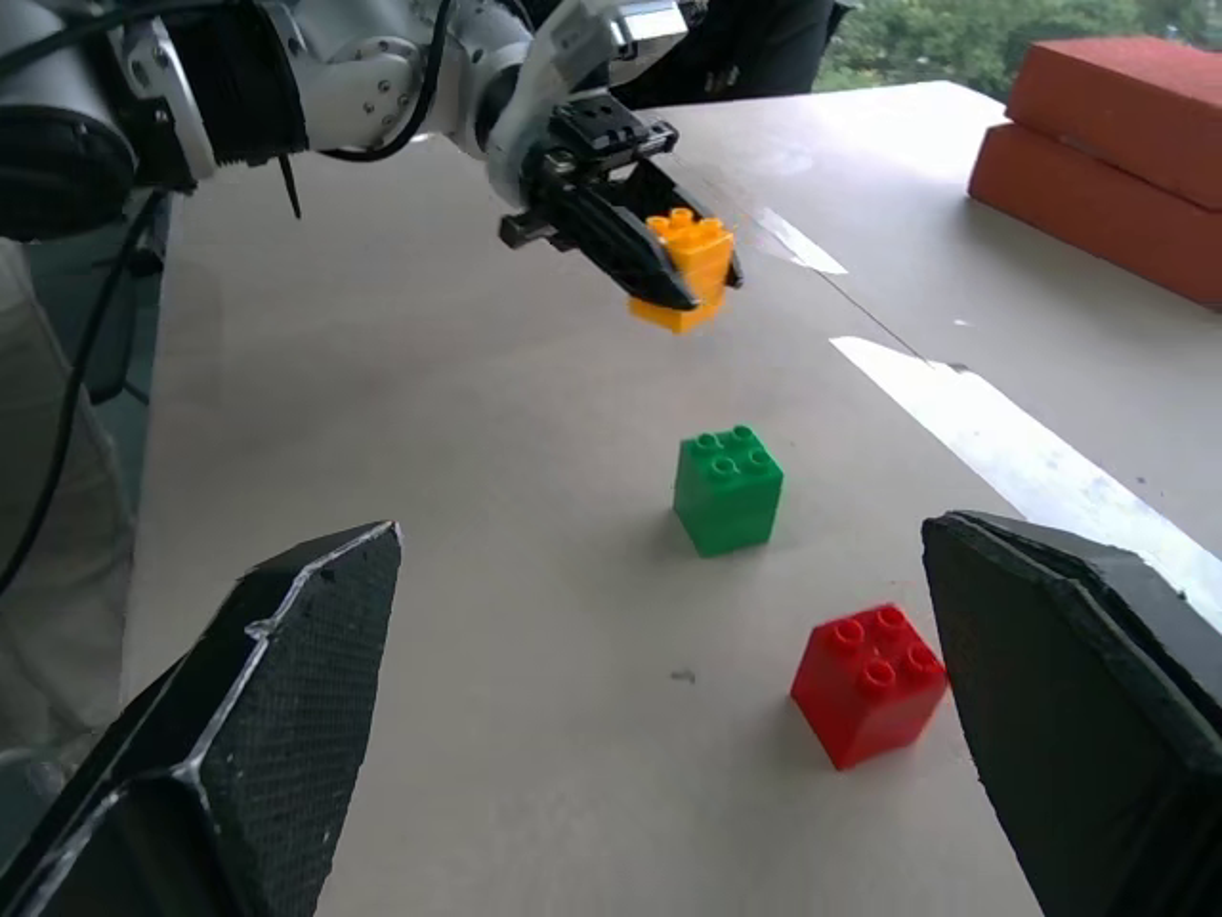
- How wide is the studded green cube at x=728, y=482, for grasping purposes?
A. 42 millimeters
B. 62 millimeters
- A. 42 millimeters
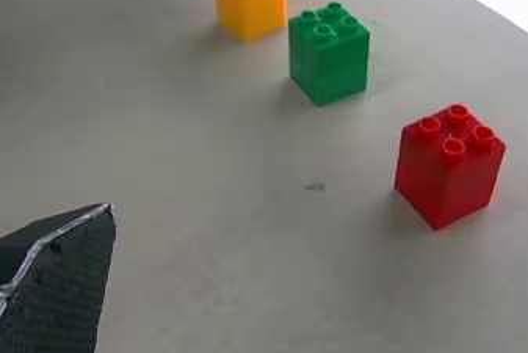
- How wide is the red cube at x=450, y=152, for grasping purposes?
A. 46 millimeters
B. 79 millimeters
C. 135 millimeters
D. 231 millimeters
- A. 46 millimeters
